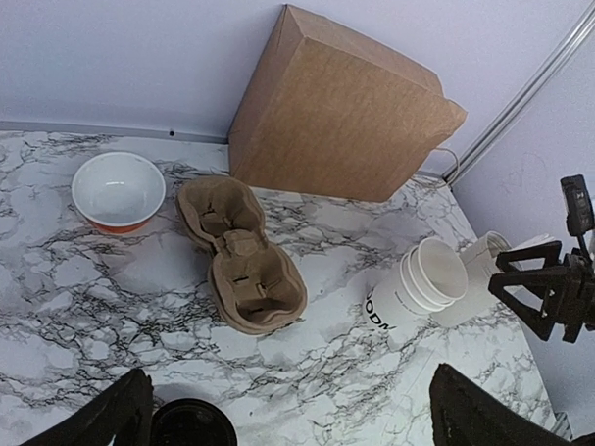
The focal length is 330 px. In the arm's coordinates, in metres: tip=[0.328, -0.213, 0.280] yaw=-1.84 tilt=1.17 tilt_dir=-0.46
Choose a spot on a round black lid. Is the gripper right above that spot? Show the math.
Round black lid: pixel (186, 421)
Spot straight below the gripper: (184, 424)
Gap right in the image ≈ 0.002 m
Gap up in the image ≈ 0.003 m
Image right, in the arm's axes = (cos(yaw), sin(yaw)) = (cos(-1.84), sin(-1.84)) = (-0.266, -0.964)
Image up, in the arm's axes = (-sin(yaw), cos(yaw)) = (0.964, -0.266)
Move = gap right × image right + gap up × image up = 0.002 × (-0.266, -0.964) + 0.003 × (0.964, -0.266) = (0.002, -0.003) m
New position = tip + move = (0.328, -0.213) + (0.002, -0.003) = (0.330, -0.216) m
Length of the move = √(0.002² + (-0.003)²) = 0.004 m
Lined up (within 0.02 m)? 0.004 < 0.02, so yes
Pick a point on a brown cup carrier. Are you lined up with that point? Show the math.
Brown cup carrier: pixel (258, 288)
Spot straight below the gripper: (184, 424)
Gap right in the image ≈ 0.071 m
Gap up in the image ≈ 0.173 m
Image right, in the arm's axes = (cos(yaw), sin(yaw)) = (cos(-1.84), sin(-1.84)) = (-0.266, -0.964)
Image up, in the arm's axes = (-sin(yaw), cos(yaw)) = (0.964, -0.266)
Move = gap right × image right + gap up × image up = 0.071 × (-0.266, -0.964) + 0.173 × (0.964, -0.266) = (0.148, -0.114) m
New position = tip + move = (0.328, -0.213) + (0.148, -0.114) = (0.476, -0.327) m
Length of the move = √(0.148² + (-0.114)²) = 0.187 m
Lined up (within 0.02 m)? 0.187 ≥ 0.02, so no
